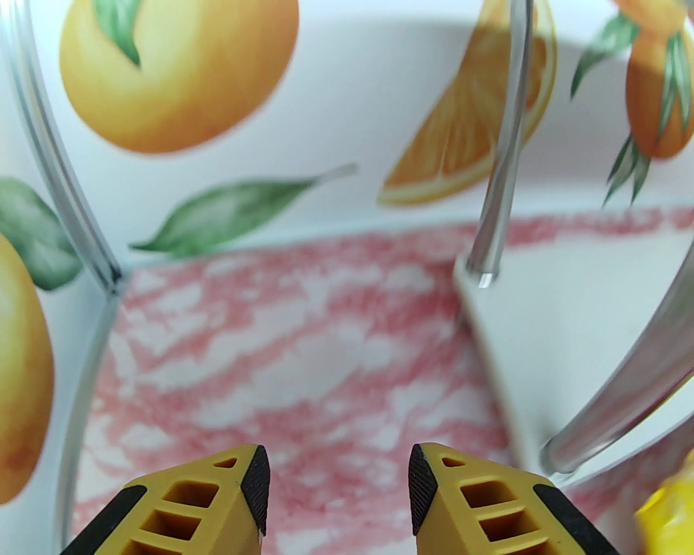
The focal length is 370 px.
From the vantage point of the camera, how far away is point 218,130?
1.160ft

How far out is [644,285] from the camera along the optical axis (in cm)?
23.9

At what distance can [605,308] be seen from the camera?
0.751 ft

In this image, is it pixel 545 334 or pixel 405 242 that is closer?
pixel 545 334

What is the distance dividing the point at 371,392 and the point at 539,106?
14.87 inches

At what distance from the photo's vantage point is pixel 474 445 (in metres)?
0.236

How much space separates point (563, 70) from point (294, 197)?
14.79 inches

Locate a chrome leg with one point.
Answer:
(504, 162)

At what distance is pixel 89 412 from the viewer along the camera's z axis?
27.3 centimetres

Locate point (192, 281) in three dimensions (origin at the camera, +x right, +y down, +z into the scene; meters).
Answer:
(-0.163, 0.002, 0.393)

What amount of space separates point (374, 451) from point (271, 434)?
0.259ft

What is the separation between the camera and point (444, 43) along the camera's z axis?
0.306 meters

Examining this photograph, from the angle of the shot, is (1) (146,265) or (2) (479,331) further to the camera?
(1) (146,265)

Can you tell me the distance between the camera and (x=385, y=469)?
0.762 feet

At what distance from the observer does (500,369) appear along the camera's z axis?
209mm

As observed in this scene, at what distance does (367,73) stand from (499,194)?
0.204 meters

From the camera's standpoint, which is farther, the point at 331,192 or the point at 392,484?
the point at 331,192

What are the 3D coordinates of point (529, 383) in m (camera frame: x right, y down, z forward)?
(0.120, 0.065, 0.198)
